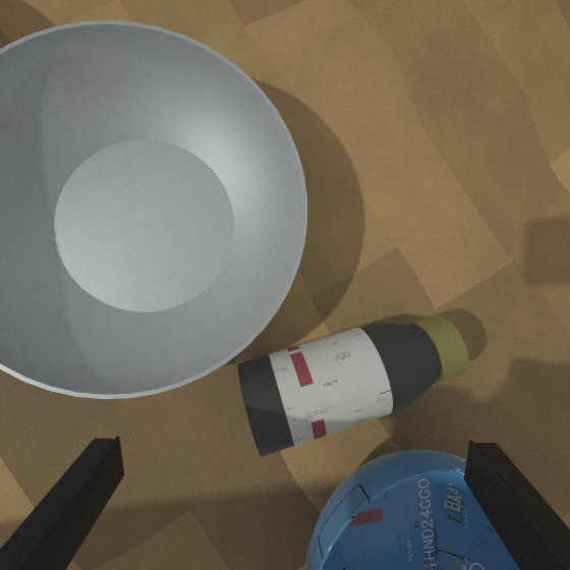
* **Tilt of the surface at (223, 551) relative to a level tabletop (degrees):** 0°
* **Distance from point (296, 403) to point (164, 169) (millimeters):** 131 mm
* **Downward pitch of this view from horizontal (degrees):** 84°
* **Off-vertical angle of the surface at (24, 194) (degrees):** 53°
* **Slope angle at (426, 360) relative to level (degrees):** 22°
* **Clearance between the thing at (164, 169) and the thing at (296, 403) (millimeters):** 10 mm
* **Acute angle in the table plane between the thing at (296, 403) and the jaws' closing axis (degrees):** 16°
